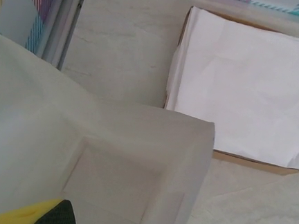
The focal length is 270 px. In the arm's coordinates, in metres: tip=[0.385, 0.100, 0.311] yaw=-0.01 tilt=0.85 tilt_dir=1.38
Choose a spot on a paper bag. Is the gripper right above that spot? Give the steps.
Paper bag: pixel (107, 171)
Where the gripper would land: (144, 216)
Gap right in the picture: about -0.052 m
Gap up in the picture: about 0.056 m
Picture right, in the arm's axes = (cos(yaw), sin(yaw)) = (cos(-0.01), sin(-0.01)) = (1.000, -0.010)
Picture up, in the arm's axes = (-sin(yaw), cos(yaw)) = (0.010, 1.000)
Move = gap right * picture right + gap up * picture up = -0.052 * (1.000, -0.010) + 0.056 * (0.010, 1.000) = (-0.051, 0.057) m
Goal = tip + move = (0.385, 0.100) + (-0.051, 0.057) = (0.334, 0.157) m
Length of the move = sqrt((-0.051)^2 + 0.057^2) = 0.076 m
Lined up (within 0.02 m)? 0.076 >= 0.02, so no
